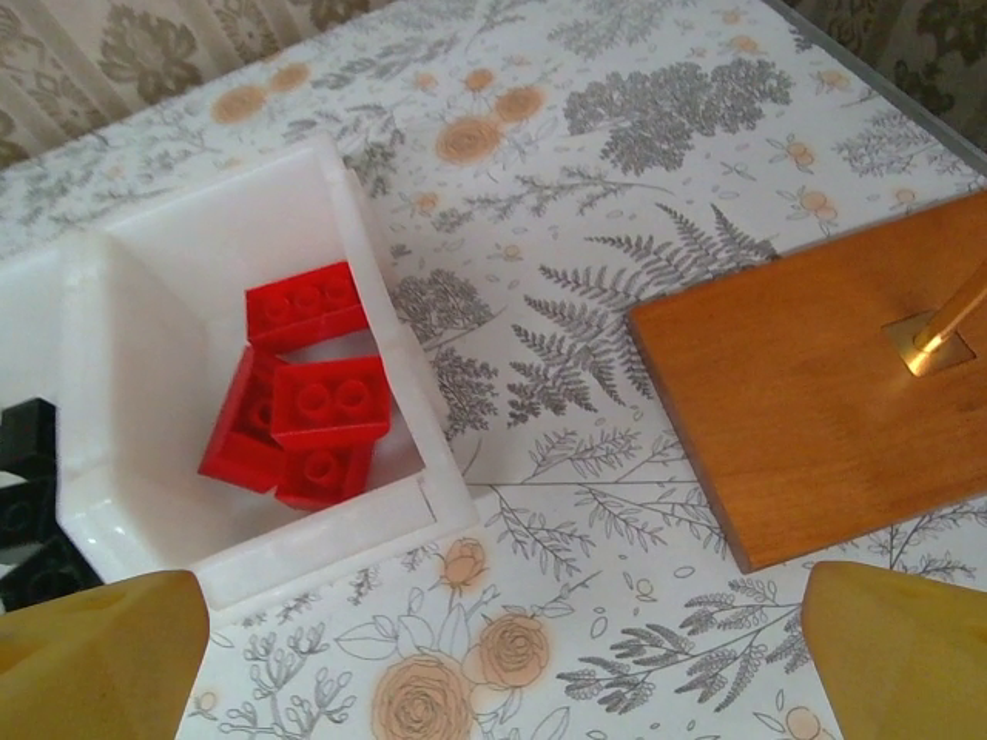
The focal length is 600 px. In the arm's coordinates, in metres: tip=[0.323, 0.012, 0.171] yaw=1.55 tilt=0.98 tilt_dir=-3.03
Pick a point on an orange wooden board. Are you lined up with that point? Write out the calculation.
Orange wooden board: at (818, 443)
Going straight down, the gripper lands at: (582, 668)
Gap right in the picture ≈ 0.098 m
Gap up in the picture ≈ 0.075 m
Picture right, in the arm's axes = (cos(yaw), sin(yaw)) = (cos(1.55), sin(1.55)) = (0.021, 1.000)
Picture up, in the arm's axes = (-sin(yaw), cos(yaw)) = (-1.000, 0.021)
Move = gap right * picture right + gap up * picture up = 0.098 * (0.021, 1.000) + 0.075 * (-1.000, 0.021) = (-0.073, 0.100) m
Goal = tip + move = (0.323, 0.012) + (-0.073, 0.100) = (0.250, 0.112) m
Distance to move = sqrt((-0.073)^2 + 0.100^2) = 0.124 m
Lined up (within 0.02 m)? 0.124 >= 0.02, so no
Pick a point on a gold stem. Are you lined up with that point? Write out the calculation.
Gold stem: at (944, 322)
Going straight down, the gripper lands at: (582, 668)
Gap right in the picture ≈ 0.150 m
Gap up in the picture ≈ 0.112 m
Picture right, in the arm's axes = (cos(yaw), sin(yaw)) = (cos(1.55), sin(1.55)) = (0.021, 1.000)
Picture up, in the arm's axes = (-sin(yaw), cos(yaw)) = (-1.000, 0.021)
Move = gap right * picture right + gap up * picture up = 0.150 * (0.021, 1.000) + 0.112 * (-1.000, 0.021) = (-0.109, 0.152) m
Goal = tip + move = (0.323, 0.012) + (-0.109, 0.152) = (0.214, 0.164) m
Distance to move = sqrt((-0.109)^2 + 0.152^2) = 0.187 m
Lined up (within 0.02 m)? 0.187 >= 0.02, so no
